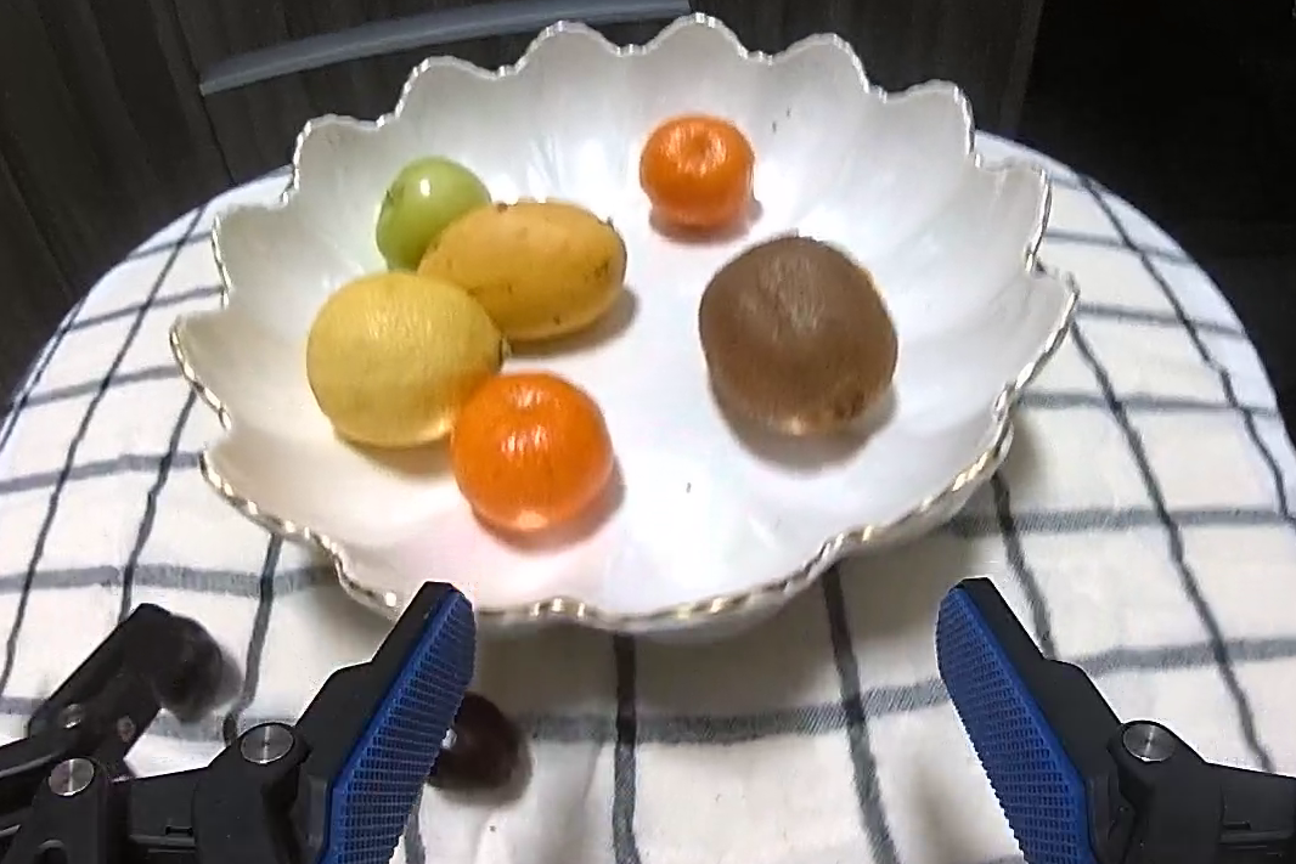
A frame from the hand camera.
[request] Left or right: which way does the kiwi travel to reach the mango in this shot?
[reply] left
[request] To bring the green apple over to the lemon, does the robot need to move it down or up in the image?
[reply] down
[request] With the white scalloped bowl near (950, 161) as reference, answer right or left: where is the lemon in the image?
[reply] left
[request] To get to the kiwi, what vertical direction in the photo does the white scalloped bowl near (950, 161) need to move in?
[reply] down
[request] Is the width of the kiwi too great for fingers that open to 3 cm?
[reply] Yep.
